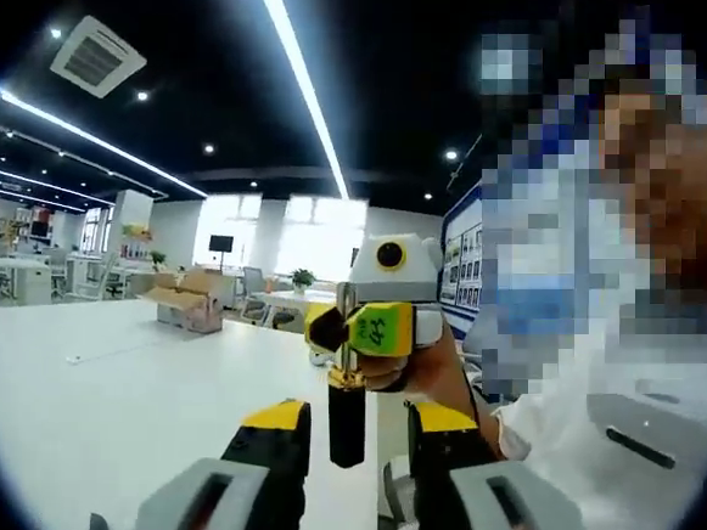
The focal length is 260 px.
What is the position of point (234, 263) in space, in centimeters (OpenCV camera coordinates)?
(-258.0, -6.7, 514.1)

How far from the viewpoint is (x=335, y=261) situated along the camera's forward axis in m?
5.016

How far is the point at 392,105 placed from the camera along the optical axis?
2.527 metres

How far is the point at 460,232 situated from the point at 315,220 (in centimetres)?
285.9

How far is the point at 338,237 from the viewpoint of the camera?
509.8 cm

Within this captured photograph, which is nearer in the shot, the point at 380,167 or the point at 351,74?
the point at 351,74

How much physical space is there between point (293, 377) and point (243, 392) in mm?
139

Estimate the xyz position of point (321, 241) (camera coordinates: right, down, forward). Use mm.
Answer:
(-635, -477, 5119)

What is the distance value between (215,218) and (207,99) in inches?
137.95

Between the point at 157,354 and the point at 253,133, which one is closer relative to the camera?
the point at 157,354

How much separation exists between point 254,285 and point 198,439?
2663 millimetres

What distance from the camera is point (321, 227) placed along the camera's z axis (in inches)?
203.72

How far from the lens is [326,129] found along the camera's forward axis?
8.451 ft

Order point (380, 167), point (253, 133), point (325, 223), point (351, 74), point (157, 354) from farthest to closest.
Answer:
point (325, 223) → point (380, 167) → point (253, 133) → point (351, 74) → point (157, 354)

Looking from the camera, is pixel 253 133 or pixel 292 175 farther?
pixel 292 175

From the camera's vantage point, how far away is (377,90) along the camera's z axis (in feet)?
7.598

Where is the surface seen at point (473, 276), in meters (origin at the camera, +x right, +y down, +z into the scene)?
(1.532, 0.132, 3.015)

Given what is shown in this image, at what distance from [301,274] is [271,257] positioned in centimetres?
213.3

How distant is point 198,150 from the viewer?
11.512 ft

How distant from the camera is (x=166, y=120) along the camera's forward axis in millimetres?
2516

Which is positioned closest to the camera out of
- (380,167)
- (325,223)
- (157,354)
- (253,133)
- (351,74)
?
(157,354)

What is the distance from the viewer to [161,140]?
296.5cm

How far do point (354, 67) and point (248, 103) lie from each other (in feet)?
4.652
